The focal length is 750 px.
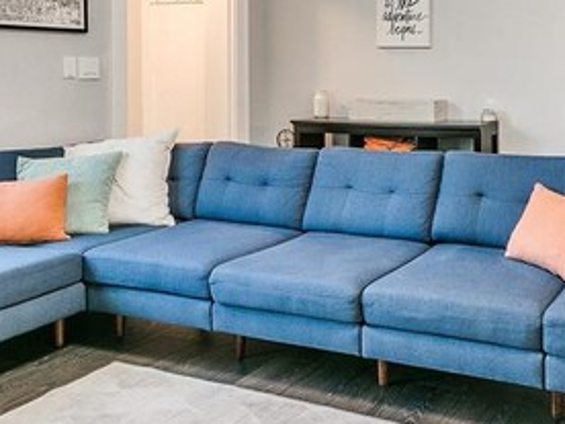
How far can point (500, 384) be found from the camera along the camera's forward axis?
9.51 ft

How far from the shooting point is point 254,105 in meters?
5.68

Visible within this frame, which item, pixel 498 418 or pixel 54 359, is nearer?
pixel 498 418

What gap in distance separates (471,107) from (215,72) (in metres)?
1.93

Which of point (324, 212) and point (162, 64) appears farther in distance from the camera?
point (162, 64)

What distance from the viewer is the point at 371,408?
2725 millimetres

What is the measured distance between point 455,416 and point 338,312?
0.54 metres

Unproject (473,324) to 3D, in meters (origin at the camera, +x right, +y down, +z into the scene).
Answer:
(0.63, 0.37, 2.45)

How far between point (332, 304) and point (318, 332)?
0.49 ft

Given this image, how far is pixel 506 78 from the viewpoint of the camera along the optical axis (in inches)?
187

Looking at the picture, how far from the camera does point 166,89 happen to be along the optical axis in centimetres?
626

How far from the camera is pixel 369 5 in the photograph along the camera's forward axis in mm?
5213

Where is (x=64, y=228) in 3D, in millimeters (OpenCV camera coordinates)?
(-960, 58, 3522)

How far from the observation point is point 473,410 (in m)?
2.67

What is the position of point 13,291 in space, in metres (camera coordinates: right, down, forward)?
(-1.00, 0.29, 3.03)

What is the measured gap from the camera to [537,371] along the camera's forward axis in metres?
2.39

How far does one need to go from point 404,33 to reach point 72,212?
8.70ft

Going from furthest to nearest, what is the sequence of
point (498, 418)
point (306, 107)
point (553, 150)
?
point (306, 107), point (553, 150), point (498, 418)

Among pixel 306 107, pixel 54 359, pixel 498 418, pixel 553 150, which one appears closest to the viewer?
pixel 498 418

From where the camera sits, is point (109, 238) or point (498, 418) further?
point (109, 238)

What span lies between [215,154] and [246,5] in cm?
194

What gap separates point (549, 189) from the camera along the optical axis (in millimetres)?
2913

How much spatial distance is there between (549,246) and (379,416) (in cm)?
85
